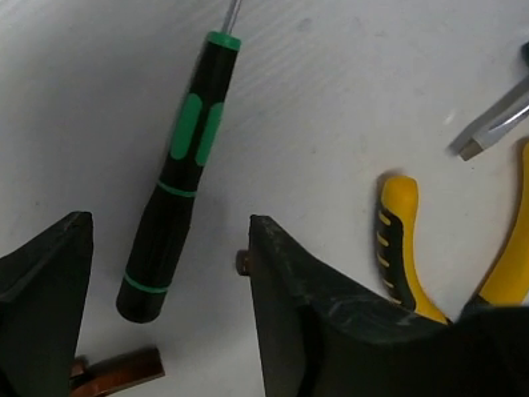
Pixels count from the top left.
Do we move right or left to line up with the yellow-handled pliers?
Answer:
right
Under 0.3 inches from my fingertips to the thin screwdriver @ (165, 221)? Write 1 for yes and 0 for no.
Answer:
0
